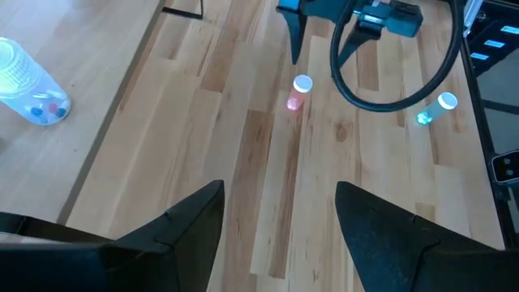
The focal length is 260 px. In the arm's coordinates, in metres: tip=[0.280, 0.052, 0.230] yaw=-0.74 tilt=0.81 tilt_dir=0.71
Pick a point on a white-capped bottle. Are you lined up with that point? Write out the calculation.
White-capped bottle: at (33, 94)
Where the gripper would land if lowered vertically: (245, 250)
Gap right in the picture ~ -0.163 m
Gap up in the picture ~ 0.082 m
Picture right, in the arm's axes = (cos(yaw), sin(yaw)) = (cos(-0.74), sin(-0.74)) = (0.738, -0.674)
Picture up, in the arm's axes = (-sin(yaw), cos(yaw)) = (0.674, 0.738)
Move = gap right * picture right + gap up * picture up = -0.163 * (0.738, -0.674) + 0.082 * (0.674, 0.738) = (-0.065, 0.170) m
Target = tip + move = (0.280, 0.052) + (-0.065, 0.170) = (0.215, 0.222) m
Distance to move = sqrt((-0.065)**2 + 0.170**2) = 0.182 m
Lined up (within 0.02 m)? 0.182 >= 0.02, so no
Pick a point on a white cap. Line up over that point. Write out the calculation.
White cap: at (448, 100)
Where the gripper would land if lowered vertically: (245, 250)
Gap right in the picture ~ 0.298 m
Gap up in the picture ~ 0.210 m
Picture right, in the arm's axes = (cos(yaw), sin(yaw)) = (cos(-0.74), sin(-0.74)) = (0.738, -0.674)
Picture up, in the arm's axes = (-sin(yaw), cos(yaw)) = (0.674, 0.738)
Move = gap right * picture right + gap up * picture up = 0.298 * (0.738, -0.674) + 0.210 * (0.674, 0.738) = (0.361, -0.046) m
Target = tip + move = (0.280, 0.052) + (0.361, -0.046) = (0.641, 0.006) m
Distance to move = sqrt(0.361**2 + (-0.046)**2) = 0.364 m
Lined up before moving (within 0.02 m)? 0.364 >= 0.02, so no
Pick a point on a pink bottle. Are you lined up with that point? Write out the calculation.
Pink bottle: at (303, 84)
Where the gripper would land if lowered vertically: (245, 250)
Gap right in the picture ~ 0.071 m
Gap up in the picture ~ 0.215 m
Picture right, in the arm's axes = (cos(yaw), sin(yaw)) = (cos(-0.74), sin(-0.74)) = (0.738, -0.674)
Picture up, in the arm's axes = (-sin(yaw), cos(yaw)) = (0.674, 0.738)
Move = gap right * picture right + gap up * picture up = 0.071 * (0.738, -0.674) + 0.215 * (0.674, 0.738) = (0.197, 0.111) m
Target = tip + move = (0.280, 0.052) + (0.197, 0.111) = (0.477, 0.163) m
Distance to move = sqrt(0.197**2 + 0.111**2) = 0.226 m
Lined up (within 0.02 m)? 0.226 >= 0.02, so no
